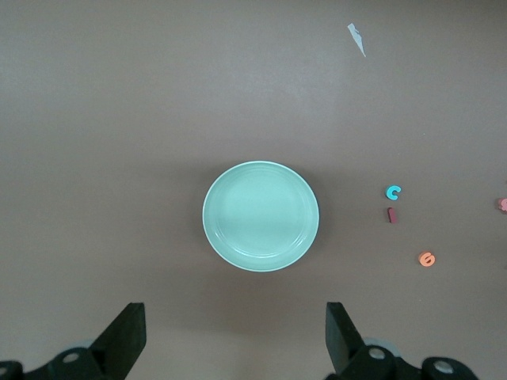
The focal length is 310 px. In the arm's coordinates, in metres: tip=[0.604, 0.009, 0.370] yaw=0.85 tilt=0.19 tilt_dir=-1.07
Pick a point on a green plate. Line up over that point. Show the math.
Green plate: pixel (259, 209)
Where the gripper would land: (263, 173)
Gap right in the picture ≈ -0.008 m
Gap up in the picture ≈ -0.064 m
Picture right, in the arm's axes = (cos(yaw), sin(yaw)) = (cos(0.85), sin(0.85)) = (0.660, 0.751)
Picture up, in the arm's axes = (-sin(yaw), cos(yaw)) = (-0.751, 0.660)
Move = gap right × picture right + gap up × picture up = -0.008 × (0.660, 0.751) + (-0.064) × (-0.751, 0.660) = (0.043, -0.048) m
Goal = tip + move = (0.604, 0.009) + (0.043, -0.048) = (0.647, -0.039) m
Distance to move = √(0.043² + (-0.048)²) = 0.064 m
Lined up to begin with (within 0.02 m)? 0.064 ≥ 0.02, so no
